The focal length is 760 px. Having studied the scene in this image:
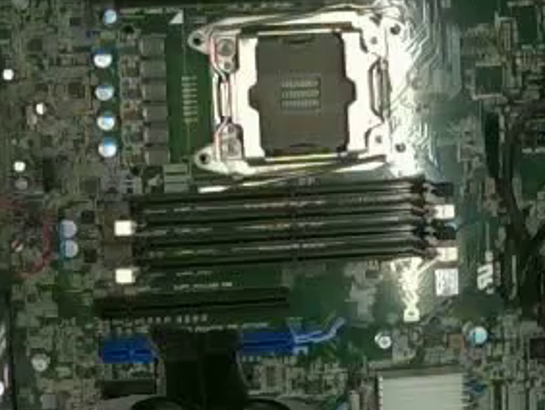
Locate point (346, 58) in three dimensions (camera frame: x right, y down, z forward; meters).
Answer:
(0.035, -0.069, 0.362)

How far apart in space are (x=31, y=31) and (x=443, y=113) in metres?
0.201

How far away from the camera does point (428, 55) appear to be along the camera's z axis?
37.3 centimetres

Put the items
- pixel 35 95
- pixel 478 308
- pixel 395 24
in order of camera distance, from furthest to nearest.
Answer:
pixel 478 308 → pixel 395 24 → pixel 35 95

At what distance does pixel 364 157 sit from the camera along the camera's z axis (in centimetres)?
37.3

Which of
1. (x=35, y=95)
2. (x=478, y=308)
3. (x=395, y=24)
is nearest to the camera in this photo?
(x=35, y=95)

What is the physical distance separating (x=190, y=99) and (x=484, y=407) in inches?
8.23

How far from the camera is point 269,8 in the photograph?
35.6 centimetres

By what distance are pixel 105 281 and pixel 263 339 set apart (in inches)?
3.18

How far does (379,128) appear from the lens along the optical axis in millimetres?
370

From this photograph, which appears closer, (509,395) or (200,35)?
(200,35)

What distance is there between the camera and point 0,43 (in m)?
0.338

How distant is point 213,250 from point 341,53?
0.112 m

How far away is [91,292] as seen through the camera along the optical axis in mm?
362

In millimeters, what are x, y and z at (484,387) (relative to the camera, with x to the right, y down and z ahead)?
(102, 88, 400)

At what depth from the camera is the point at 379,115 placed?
37.0 centimetres

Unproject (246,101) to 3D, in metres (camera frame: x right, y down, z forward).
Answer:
(-0.013, -0.049, 0.355)

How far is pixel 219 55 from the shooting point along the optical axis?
0.353 meters

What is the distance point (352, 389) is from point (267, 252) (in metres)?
0.080

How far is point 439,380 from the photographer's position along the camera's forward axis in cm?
38.8

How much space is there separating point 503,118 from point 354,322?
0.400 feet

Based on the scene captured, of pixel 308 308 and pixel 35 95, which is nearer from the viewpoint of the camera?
pixel 35 95
